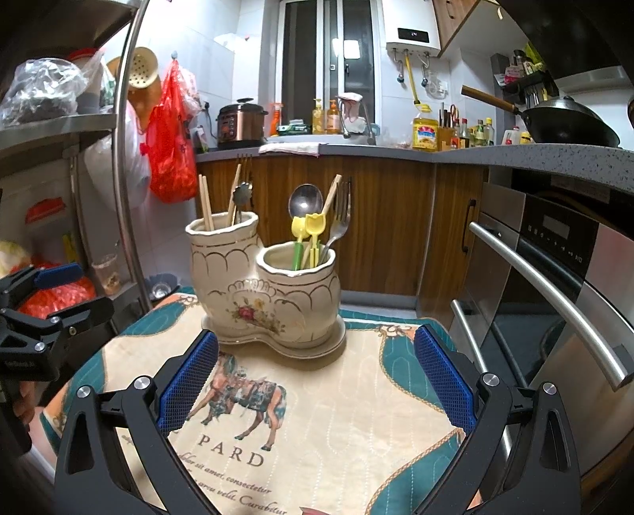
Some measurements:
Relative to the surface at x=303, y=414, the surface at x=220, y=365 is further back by 5 cm.
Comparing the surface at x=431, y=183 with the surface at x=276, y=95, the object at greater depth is the surface at x=276, y=95.
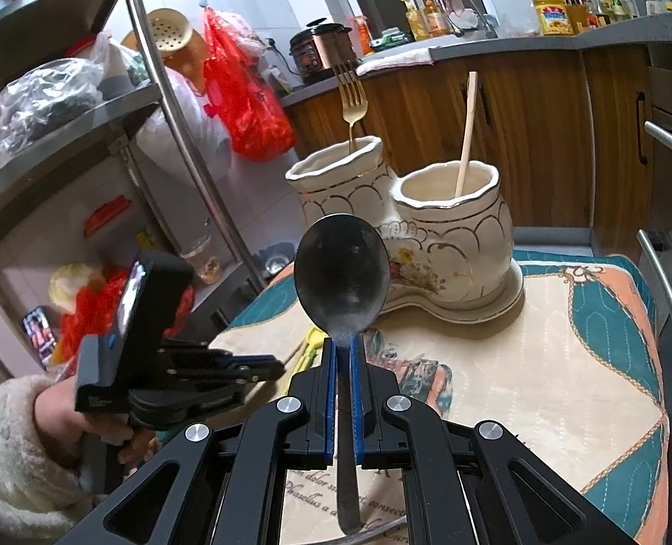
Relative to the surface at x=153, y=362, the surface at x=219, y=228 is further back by 44 cm.
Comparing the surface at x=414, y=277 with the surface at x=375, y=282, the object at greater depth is the surface at x=414, y=277.
